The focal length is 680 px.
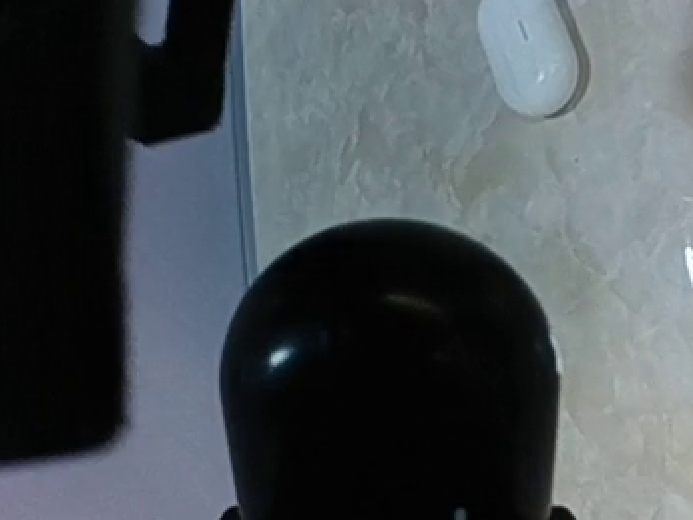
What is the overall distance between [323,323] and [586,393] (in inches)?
9.60

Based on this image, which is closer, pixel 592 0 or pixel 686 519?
pixel 686 519

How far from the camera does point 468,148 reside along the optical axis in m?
0.328

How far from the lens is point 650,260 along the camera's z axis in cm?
25.4

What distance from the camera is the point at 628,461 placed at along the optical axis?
263 millimetres

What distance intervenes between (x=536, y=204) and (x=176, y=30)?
227 mm

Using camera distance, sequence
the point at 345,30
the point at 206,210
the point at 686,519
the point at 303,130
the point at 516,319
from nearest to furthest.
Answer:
the point at 516,319 → the point at 686,519 → the point at 345,30 → the point at 303,130 → the point at 206,210

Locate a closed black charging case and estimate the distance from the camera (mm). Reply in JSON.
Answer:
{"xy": [391, 441], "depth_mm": 68}

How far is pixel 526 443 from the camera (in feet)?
0.229

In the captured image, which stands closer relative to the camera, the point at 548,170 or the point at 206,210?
the point at 548,170

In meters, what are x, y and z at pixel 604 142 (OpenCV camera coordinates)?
(0.108, -0.048, 0.268)

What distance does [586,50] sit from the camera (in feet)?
0.889

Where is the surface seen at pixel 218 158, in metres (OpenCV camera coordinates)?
(-0.100, -0.078, 0.519)

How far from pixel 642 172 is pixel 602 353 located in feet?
0.257

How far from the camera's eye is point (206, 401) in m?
0.484

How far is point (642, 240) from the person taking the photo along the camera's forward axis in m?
0.257

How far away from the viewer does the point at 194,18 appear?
10.1 cm

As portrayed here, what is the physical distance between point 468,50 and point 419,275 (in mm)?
283
